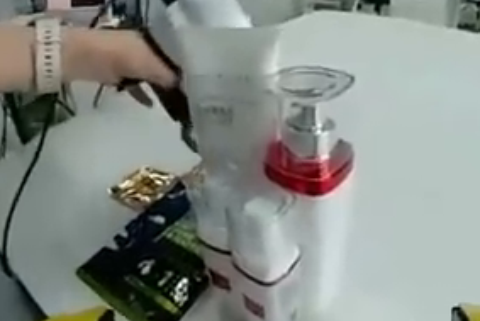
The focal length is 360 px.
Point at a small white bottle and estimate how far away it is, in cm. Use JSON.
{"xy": [263, 247], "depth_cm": 15.8}
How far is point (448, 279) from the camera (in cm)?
24.7
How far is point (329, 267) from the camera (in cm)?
19.7
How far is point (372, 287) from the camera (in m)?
0.248
